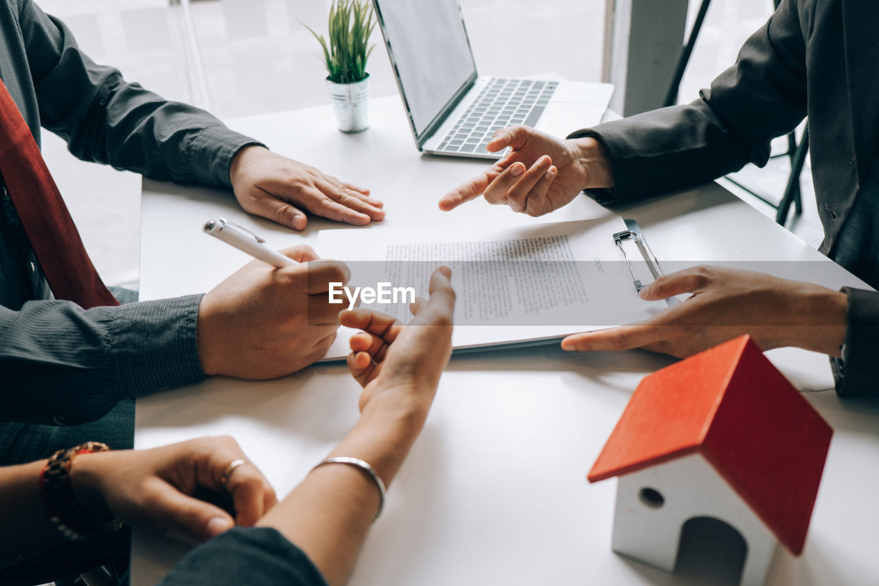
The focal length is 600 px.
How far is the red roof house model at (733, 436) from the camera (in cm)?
38.7
